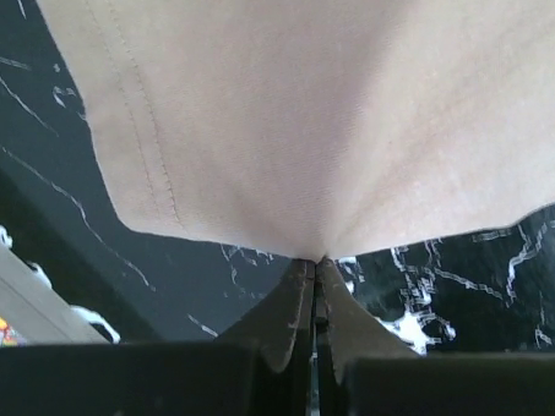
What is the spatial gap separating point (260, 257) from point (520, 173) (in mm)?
119

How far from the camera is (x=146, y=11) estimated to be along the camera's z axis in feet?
0.408

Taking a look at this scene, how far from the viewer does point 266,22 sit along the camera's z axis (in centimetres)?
11.9

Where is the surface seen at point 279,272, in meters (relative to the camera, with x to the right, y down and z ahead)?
(0.001, 0.016, 0.123)

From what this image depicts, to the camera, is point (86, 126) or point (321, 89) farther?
point (86, 126)

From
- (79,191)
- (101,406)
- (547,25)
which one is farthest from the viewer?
(79,191)

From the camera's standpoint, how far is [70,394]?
0.109ft

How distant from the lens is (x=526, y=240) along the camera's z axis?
190 mm

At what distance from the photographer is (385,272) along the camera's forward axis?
21.2 centimetres

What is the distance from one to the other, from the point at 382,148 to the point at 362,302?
49mm

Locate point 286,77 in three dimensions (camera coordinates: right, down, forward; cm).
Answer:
(0.2, -3.4, 12.6)

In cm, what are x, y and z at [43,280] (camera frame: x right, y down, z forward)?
(-11.4, 3.6, 24.5)

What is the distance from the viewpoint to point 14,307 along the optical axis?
0.227 meters

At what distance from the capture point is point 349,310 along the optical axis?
100 millimetres

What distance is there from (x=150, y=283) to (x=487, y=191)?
6.43 inches

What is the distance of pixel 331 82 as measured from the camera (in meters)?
0.124

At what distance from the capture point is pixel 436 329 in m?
0.230

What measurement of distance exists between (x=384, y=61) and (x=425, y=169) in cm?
3.4

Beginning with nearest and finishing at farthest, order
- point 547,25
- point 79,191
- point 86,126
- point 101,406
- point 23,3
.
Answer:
point 101,406 → point 547,25 → point 23,3 → point 86,126 → point 79,191

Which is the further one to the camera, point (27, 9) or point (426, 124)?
point (27, 9)

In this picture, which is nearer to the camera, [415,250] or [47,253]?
[415,250]

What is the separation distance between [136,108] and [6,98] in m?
0.074

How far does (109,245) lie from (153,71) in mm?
114
